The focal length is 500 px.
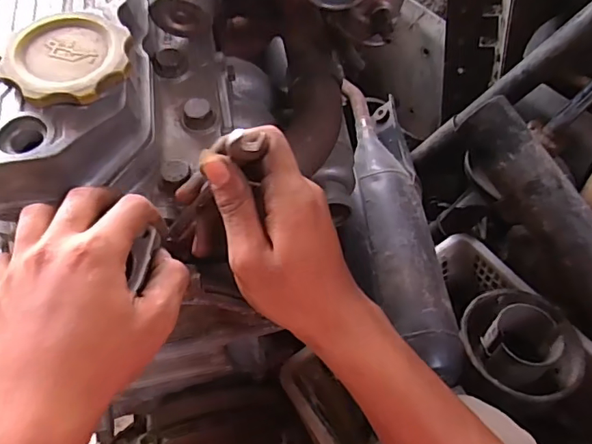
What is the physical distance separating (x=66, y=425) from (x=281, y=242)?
131 mm

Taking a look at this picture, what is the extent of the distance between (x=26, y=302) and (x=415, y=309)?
39.7 centimetres

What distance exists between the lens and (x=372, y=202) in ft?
2.113

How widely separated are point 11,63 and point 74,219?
113mm

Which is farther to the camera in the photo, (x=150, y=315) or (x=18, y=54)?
(x=18, y=54)

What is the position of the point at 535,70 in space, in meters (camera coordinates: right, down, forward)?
(0.296, -0.187, 0.583)

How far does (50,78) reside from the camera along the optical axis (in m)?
0.323

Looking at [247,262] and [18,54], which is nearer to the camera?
[247,262]

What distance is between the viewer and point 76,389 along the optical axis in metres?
0.240

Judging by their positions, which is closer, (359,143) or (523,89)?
(523,89)

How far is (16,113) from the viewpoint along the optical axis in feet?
1.052

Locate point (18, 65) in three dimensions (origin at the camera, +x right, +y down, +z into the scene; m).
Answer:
(-0.165, -0.094, 0.324)

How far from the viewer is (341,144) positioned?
514mm

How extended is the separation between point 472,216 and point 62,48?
681 millimetres

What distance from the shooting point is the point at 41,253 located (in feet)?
0.873

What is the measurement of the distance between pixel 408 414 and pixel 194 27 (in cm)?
33.1

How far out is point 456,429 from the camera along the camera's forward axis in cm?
28.6

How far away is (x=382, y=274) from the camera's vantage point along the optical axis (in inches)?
23.03

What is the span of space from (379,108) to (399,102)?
0.250 m

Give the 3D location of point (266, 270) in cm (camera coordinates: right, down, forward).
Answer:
(-1.5, 2.7, 27.9)

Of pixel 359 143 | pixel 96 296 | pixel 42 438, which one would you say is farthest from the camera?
pixel 359 143

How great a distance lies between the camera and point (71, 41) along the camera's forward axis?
33.4 centimetres

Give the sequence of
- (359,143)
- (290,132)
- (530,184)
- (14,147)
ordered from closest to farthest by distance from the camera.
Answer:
(14,147), (290,132), (530,184), (359,143)
